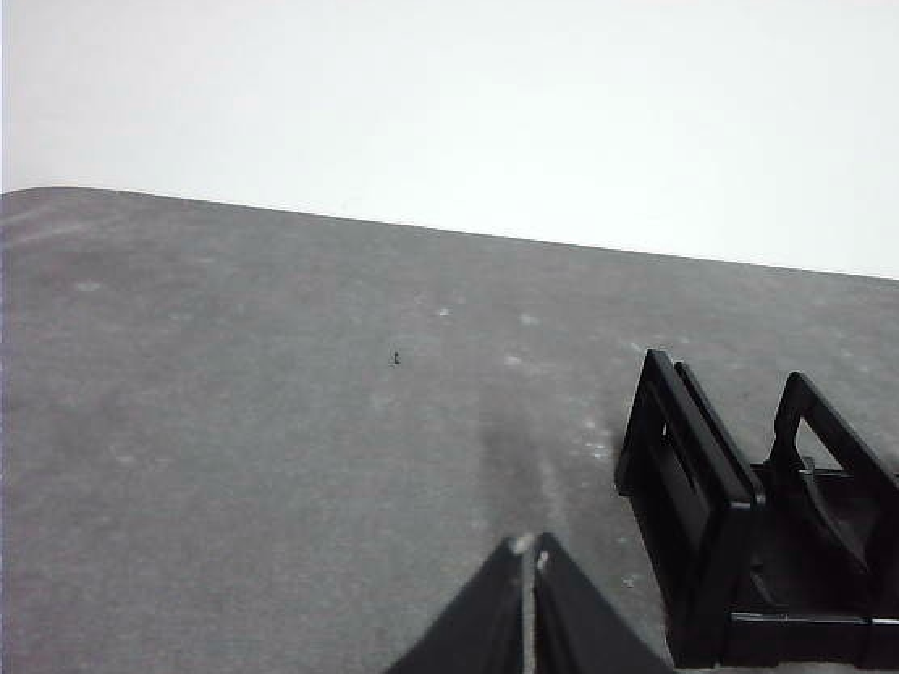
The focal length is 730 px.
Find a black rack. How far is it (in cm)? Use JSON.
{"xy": [788, 560], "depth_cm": 33.9}
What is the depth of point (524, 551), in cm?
11.2
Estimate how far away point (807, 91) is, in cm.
66.3
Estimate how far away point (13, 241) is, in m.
0.548
